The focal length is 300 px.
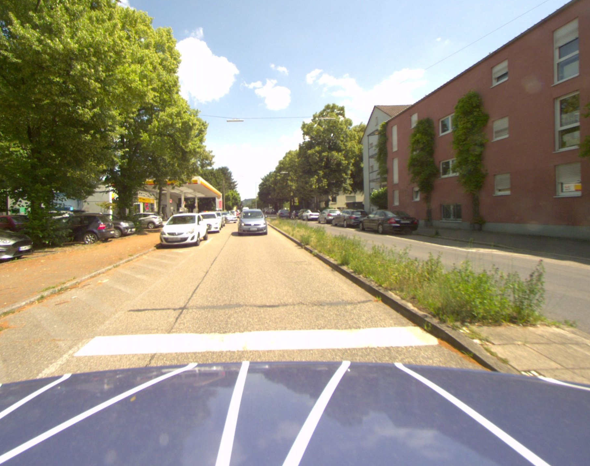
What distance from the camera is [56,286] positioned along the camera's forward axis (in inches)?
242

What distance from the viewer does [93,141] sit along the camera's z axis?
9790mm

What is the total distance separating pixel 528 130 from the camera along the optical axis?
15.1 metres

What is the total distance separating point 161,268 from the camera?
8.50 m

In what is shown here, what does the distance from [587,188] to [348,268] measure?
11366mm

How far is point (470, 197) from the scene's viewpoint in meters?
18.8

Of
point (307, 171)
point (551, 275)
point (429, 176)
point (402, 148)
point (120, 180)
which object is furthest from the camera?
point (307, 171)

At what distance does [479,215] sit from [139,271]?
17.7 meters

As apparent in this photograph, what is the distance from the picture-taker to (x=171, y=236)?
1195 centimetres

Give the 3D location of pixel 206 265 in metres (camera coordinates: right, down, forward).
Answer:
(-2.79, 0.98, 8.89)

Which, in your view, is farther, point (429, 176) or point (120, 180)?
point (429, 176)

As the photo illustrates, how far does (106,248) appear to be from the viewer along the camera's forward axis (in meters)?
12.0

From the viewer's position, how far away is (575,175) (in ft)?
44.4

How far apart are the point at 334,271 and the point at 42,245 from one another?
1120 centimetres

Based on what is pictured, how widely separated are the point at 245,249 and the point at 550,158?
43.7 feet

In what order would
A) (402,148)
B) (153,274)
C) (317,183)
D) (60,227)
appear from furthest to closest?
(317,183) > (402,148) > (60,227) > (153,274)

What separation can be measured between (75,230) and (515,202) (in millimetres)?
20658

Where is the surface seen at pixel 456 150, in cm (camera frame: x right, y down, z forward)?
(874, -472, 1820)

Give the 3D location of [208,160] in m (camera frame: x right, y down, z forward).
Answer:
(-8.16, -6.64, 25.98)

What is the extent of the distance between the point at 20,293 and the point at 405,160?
83.2 feet

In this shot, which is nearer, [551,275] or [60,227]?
[551,275]

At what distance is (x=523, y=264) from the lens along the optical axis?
32.1 feet

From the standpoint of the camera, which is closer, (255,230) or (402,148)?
(255,230)
